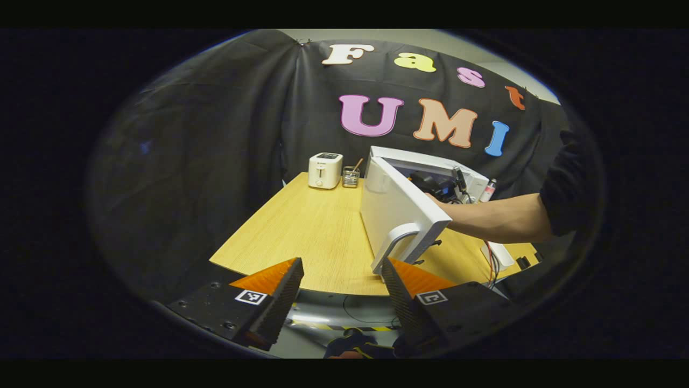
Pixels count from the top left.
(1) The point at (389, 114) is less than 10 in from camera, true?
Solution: No.
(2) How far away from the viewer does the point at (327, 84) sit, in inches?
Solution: 26.5
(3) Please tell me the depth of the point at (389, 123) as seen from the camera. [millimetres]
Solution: 748
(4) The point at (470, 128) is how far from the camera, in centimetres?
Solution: 66.6
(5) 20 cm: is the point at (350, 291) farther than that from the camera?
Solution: Yes.
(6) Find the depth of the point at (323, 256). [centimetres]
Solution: 39.9
